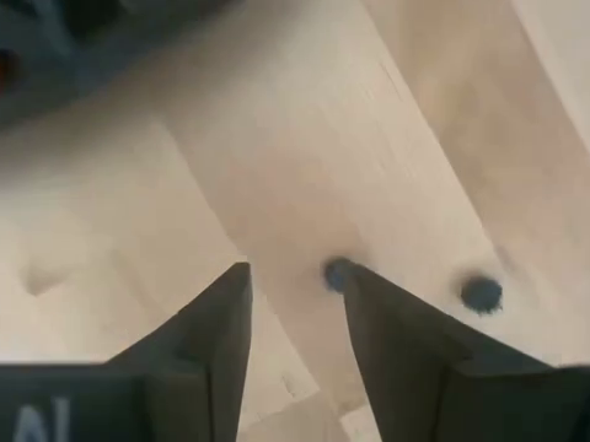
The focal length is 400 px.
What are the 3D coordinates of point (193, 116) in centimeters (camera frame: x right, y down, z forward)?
(-4.3, -4.4, 16.5)

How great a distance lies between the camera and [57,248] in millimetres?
172

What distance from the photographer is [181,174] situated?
0.551 feet

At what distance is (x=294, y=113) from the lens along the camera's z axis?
16.5 cm

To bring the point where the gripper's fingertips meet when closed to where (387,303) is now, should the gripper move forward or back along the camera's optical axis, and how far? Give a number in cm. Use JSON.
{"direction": "back", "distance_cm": 3.0}

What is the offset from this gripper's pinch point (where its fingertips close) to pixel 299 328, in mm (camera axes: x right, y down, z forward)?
(-1, 28, 66)

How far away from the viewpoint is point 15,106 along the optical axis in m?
0.12

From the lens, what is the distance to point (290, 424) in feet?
0.59

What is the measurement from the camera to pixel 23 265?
173 mm

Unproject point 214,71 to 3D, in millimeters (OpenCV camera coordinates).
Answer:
(-33, -62, 163)

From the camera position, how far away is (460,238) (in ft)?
0.56

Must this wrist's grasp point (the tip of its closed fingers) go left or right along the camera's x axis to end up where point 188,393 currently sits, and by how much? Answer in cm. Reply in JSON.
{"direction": "left", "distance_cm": 1.6}

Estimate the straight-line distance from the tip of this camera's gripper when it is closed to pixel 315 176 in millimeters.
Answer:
69

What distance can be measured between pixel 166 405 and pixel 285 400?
0.494 ft

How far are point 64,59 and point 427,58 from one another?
132mm

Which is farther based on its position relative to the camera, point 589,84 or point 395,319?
point 589,84

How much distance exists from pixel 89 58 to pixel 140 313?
109 mm

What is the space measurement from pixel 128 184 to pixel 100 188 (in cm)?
1.3

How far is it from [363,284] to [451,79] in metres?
0.11

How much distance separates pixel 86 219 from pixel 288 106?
101 millimetres

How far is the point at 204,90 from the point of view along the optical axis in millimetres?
164

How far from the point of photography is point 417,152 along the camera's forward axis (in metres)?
0.17

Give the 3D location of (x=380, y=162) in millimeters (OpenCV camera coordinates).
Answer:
(35, -24, 167)

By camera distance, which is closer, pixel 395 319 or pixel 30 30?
pixel 395 319

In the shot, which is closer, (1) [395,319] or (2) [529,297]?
(1) [395,319]
